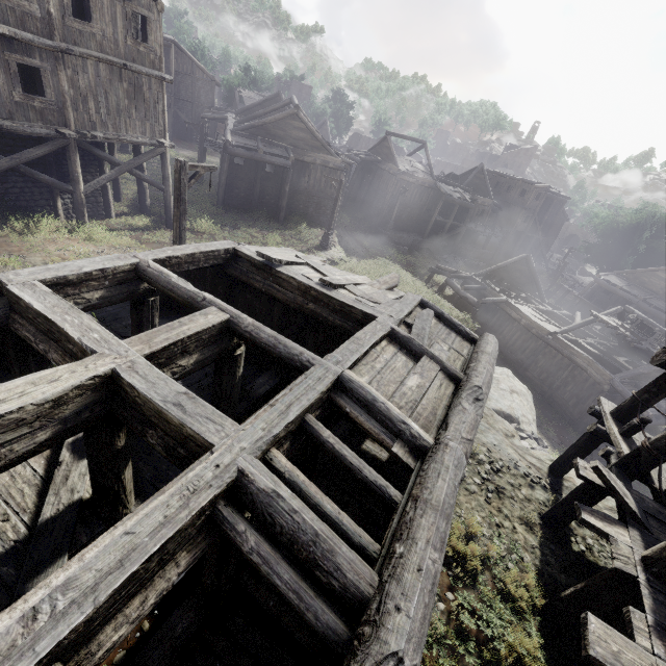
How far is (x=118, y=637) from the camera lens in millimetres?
2582

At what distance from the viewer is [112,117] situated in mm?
14828

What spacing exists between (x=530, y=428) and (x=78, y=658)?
803 inches

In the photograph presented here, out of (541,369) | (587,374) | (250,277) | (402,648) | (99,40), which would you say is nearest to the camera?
(402,648)

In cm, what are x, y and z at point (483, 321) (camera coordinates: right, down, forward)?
(1254, -100, 2778)

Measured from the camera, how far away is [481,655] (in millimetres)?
5711

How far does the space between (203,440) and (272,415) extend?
828mm

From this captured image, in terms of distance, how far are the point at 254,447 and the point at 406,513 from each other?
189cm

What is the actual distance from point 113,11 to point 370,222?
92.3 ft

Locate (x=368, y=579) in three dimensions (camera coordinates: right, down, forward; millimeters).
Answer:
(340, 2331, 3154)

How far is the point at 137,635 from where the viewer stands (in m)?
4.74

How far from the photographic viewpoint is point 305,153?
26531mm

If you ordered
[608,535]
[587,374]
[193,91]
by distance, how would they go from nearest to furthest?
[608,535], [587,374], [193,91]

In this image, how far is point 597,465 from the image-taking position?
6062mm

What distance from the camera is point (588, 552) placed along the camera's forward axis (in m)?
8.01

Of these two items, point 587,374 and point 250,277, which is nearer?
point 250,277

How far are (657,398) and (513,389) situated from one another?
39.6ft

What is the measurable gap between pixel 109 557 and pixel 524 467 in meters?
10.9

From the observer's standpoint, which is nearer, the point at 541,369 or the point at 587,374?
the point at 587,374

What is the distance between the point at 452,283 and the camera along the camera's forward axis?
28.6 metres

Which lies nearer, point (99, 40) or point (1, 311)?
point (1, 311)

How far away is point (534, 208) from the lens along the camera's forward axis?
141 ft

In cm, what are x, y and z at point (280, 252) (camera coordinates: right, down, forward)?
(-154, -237, 977)
